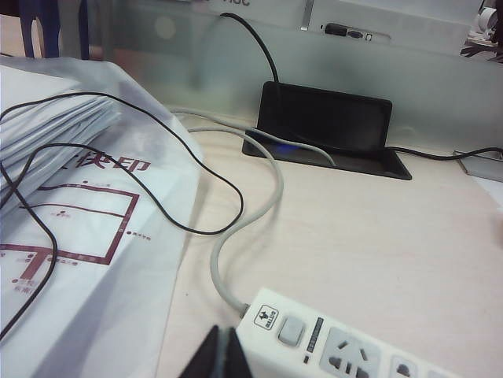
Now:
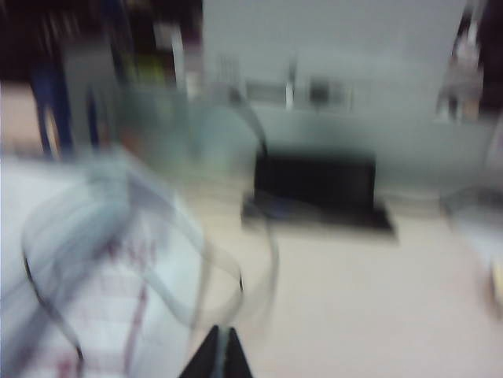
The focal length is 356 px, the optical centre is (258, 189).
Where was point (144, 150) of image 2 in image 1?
[140, 77]
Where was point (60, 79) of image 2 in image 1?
out of view
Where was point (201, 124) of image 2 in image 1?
[204, 49]
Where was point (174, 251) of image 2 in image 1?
[170, 168]
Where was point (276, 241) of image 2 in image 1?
[280, 174]
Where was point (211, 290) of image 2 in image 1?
[209, 212]
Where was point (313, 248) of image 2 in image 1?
[319, 183]
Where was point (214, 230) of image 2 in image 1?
[213, 159]
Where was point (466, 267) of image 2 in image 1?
[482, 213]
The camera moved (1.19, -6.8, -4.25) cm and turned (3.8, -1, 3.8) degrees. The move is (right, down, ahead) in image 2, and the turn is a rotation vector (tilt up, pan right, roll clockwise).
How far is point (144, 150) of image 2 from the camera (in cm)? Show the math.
Same point in image 1: (140, 77)
Lens distortion: small
With the camera's turn undone = (140, 77) rotated by (-3.8, 1, -3.8) degrees = (143, 111)
Disparity in y = 111 - 150 = -39 px
Pixels from centre = 111 - 189 = -78 px
Depth = (focal length · move down - pixels from centre · move ahead) / disparity = (356 · (-6.8) - (-78) · (-4.25)) / (-39) = (-2420.8 - 331.5) / (-39) = -2752.3 / (-39) = 70.6 cm
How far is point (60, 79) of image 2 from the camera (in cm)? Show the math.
Same point in image 1: out of view, so can't triangulate
Estimated depth ≈ 49.2 cm
